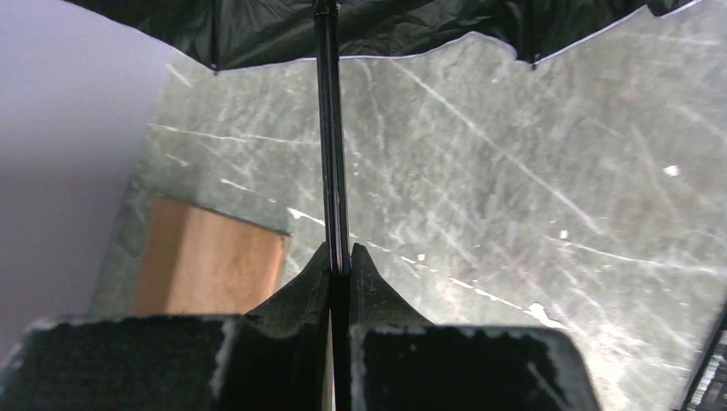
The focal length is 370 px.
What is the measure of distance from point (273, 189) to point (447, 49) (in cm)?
26.4

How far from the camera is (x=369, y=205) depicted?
0.43 metres

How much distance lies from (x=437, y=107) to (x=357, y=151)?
0.10 meters

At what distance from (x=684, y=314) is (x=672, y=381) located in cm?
6.1

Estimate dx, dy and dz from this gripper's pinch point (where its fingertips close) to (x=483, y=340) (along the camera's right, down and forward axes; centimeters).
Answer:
(1.7, -0.6, -11.6)

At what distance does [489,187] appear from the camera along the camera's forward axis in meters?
0.39

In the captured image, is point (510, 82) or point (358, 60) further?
point (358, 60)

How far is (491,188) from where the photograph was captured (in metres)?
0.38

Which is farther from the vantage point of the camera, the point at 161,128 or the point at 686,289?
the point at 161,128

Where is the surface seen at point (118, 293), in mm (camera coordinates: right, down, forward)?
(-369, 129, 554)

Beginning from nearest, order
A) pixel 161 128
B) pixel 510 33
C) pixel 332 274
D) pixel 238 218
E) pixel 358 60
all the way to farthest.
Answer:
pixel 332 274, pixel 510 33, pixel 358 60, pixel 238 218, pixel 161 128

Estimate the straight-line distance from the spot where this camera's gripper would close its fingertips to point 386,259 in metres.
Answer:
0.28

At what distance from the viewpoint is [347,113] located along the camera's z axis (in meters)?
0.44

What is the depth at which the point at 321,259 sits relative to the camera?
4.65 inches

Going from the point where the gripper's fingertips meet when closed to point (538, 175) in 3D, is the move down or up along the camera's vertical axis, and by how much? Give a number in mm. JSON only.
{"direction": "up", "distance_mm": 49}

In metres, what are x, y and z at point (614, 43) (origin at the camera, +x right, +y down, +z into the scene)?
(0.242, -0.159, 0.352)

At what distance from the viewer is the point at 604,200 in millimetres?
349

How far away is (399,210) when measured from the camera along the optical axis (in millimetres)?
416

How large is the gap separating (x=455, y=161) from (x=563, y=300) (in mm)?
175

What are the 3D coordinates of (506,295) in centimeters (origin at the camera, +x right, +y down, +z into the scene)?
(14.6, 9.0, 37.5)

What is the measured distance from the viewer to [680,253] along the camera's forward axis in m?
0.33

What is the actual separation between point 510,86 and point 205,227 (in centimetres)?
40.8

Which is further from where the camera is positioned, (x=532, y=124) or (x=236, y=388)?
(x=532, y=124)

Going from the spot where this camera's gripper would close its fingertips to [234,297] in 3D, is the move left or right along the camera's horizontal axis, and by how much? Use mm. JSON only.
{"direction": "left", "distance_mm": 157}

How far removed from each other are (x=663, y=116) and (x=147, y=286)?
0.64m

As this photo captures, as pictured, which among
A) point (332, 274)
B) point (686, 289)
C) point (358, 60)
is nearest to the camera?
point (332, 274)

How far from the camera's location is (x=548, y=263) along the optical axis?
0.36 m
